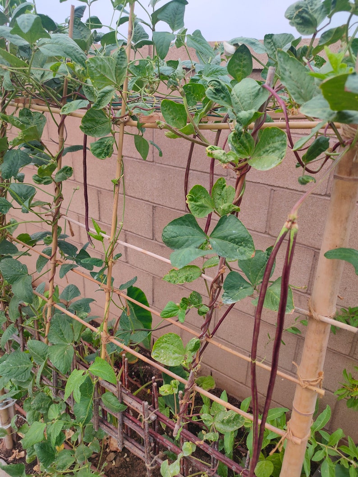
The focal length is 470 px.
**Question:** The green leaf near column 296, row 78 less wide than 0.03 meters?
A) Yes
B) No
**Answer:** B

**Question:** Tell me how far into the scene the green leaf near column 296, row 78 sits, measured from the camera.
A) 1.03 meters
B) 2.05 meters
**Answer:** A

